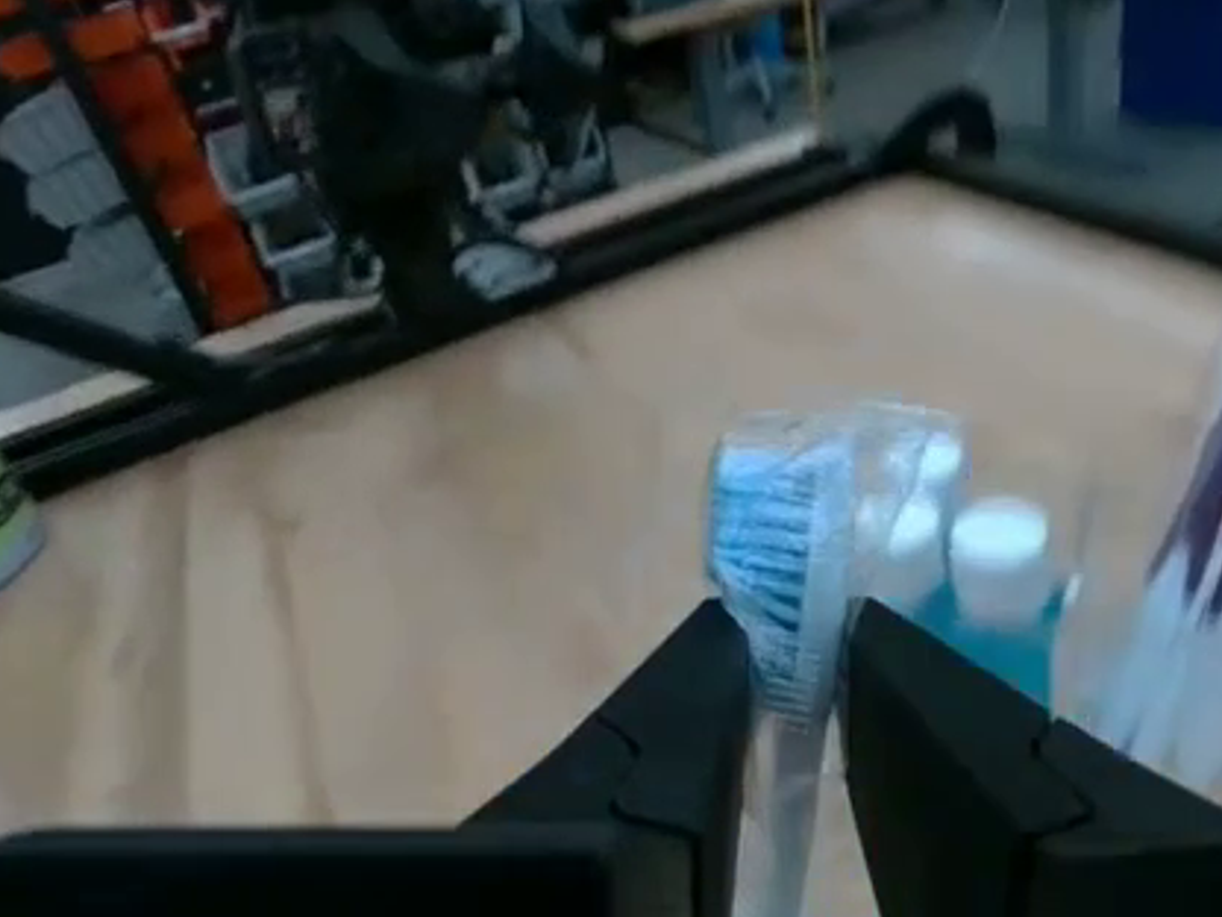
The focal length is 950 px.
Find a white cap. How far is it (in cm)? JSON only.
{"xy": [1000, 530], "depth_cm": 22.9}
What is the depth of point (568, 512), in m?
0.441
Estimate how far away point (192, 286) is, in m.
2.403
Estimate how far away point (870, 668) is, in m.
0.088
